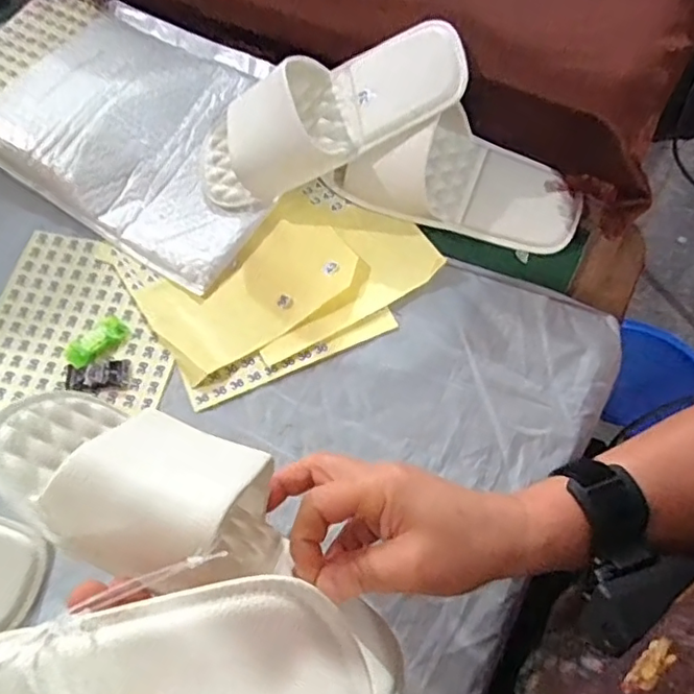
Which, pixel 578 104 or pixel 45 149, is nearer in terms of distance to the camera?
pixel 578 104

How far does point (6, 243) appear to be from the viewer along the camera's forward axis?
0.540m

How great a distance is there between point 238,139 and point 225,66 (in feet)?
0.391

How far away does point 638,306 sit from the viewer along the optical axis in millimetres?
1256

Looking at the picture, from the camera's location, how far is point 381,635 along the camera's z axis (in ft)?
1.057

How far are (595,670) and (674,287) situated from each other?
117.3 centimetres

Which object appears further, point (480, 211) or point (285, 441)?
point (480, 211)

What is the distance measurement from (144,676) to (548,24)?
1.714ft

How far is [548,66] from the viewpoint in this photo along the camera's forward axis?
48.2 cm

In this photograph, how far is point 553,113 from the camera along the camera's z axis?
485mm

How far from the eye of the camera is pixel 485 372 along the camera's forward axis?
0.475 metres

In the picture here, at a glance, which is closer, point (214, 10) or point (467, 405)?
point (467, 405)

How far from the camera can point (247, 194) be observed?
53.0cm

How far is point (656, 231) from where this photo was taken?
1.345 metres

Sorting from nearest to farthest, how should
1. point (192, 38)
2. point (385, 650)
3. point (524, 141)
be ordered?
point (385, 650) → point (524, 141) → point (192, 38)

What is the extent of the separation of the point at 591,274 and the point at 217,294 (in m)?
0.311

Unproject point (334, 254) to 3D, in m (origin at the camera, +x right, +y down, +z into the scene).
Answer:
(-0.010, -0.077, 0.517)

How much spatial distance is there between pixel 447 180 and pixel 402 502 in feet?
1.058

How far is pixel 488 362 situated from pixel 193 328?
234 millimetres

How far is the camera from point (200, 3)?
0.566 meters

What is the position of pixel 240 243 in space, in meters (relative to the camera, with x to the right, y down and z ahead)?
(-0.088, -0.086, 0.521)

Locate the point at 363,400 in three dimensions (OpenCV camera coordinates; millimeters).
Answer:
(13, 40, 468)

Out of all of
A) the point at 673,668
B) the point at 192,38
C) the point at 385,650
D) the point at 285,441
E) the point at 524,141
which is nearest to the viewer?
the point at 673,668
